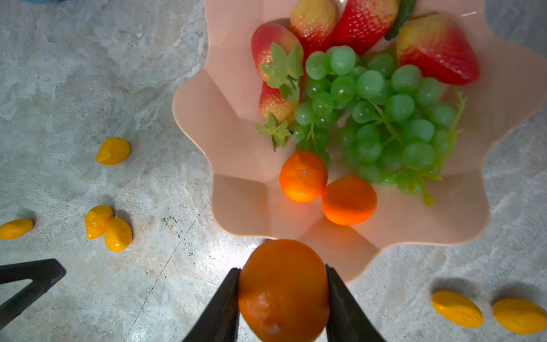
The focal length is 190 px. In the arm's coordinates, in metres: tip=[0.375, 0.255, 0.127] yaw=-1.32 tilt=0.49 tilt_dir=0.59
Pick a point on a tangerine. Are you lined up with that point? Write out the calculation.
Tangerine: pixel (283, 283)
Going straight down, the gripper lands at: (279, 278)
Offset right in the image ≈ 0.005 m
Offset up in the image ≈ 0.009 m, ignoring height (the point only appears below the landing spot because of the viewpoint)
Image right, in the arm's axes = (cos(yaw), sin(yaw)) = (cos(-1.32), sin(-1.32)) = (0.248, -0.969)
Image up, in the arm's axes = (-sin(yaw), cos(yaw)) = (0.969, 0.248)
Move = offset right × image right + offset up × image up = 0.005 × (0.248, -0.969) + 0.009 × (0.969, 0.248) = (0.010, -0.003) m
Target = tip + move = (0.375, 0.255) + (0.010, -0.003) = (0.385, 0.252) m
Distance to move = √(0.010² + (-0.003)²) = 0.010 m
Lined up (within 0.02 m)? 0.010 < 0.02, so yes
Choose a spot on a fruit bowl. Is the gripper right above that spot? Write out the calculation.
Fruit bowl: pixel (215, 102)
Going straight down, the gripper lands at: (279, 278)
Offset right in the image ≈ -0.071 m
Offset up in the image ≈ 0.106 m
Image right, in the arm's axes = (cos(yaw), sin(yaw)) = (cos(-1.32), sin(-1.32)) = (0.248, -0.969)
Image up, in the arm's axes = (-sin(yaw), cos(yaw)) = (0.969, 0.248)
Move = offset right × image right + offset up × image up = -0.071 × (0.248, -0.969) + 0.106 × (0.969, 0.248) = (0.085, 0.095) m
Target = tip + move = (0.375, 0.255) + (0.085, 0.095) = (0.460, 0.350) m
Distance to move = √(0.085² + 0.095²) = 0.127 m
Lined up (within 0.02 m)? 0.127 ≥ 0.02, so no
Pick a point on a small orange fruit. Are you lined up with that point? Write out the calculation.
Small orange fruit: pixel (302, 177)
Going straight down, the gripper lands at: (279, 278)
Offset right in the image ≈ 0.009 m
Offset up in the image ≈ 0.043 m
Image right, in the arm's axes = (cos(yaw), sin(yaw)) = (cos(-1.32), sin(-1.32)) = (0.248, -0.969)
Image up, in the arm's axes = (-sin(yaw), cos(yaw)) = (0.969, 0.248)
Move = offset right × image right + offset up × image up = 0.009 × (0.248, -0.969) + 0.043 × (0.969, 0.248) = (0.044, 0.002) m
Target = tip + move = (0.375, 0.255) + (0.044, 0.002) = (0.419, 0.257) m
Distance to move = √(0.044² + 0.002²) = 0.044 m
Lined up (within 0.02 m)? 0.044 ≥ 0.02, so no
